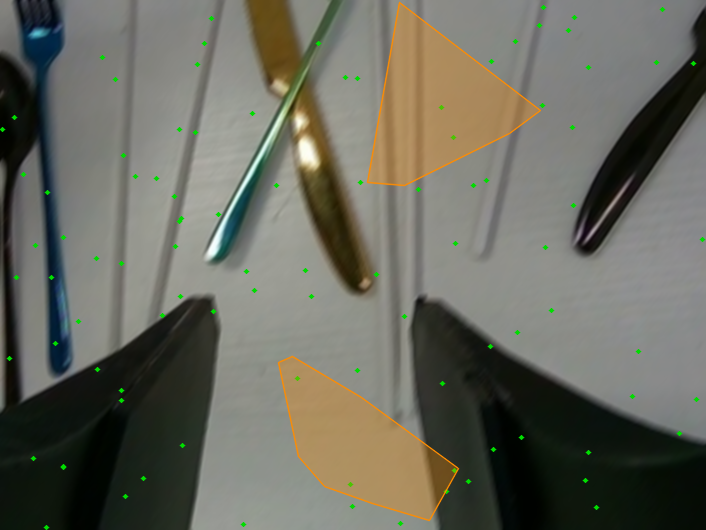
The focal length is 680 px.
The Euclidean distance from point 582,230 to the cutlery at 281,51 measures 152 millimeters.
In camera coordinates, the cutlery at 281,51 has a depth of 302 millimeters.
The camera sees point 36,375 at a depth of 320 millimeters.
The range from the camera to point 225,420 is 302 millimeters.
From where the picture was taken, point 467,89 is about 290 millimeters away.
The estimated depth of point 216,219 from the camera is 308 millimeters.
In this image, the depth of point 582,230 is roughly 277 millimeters.
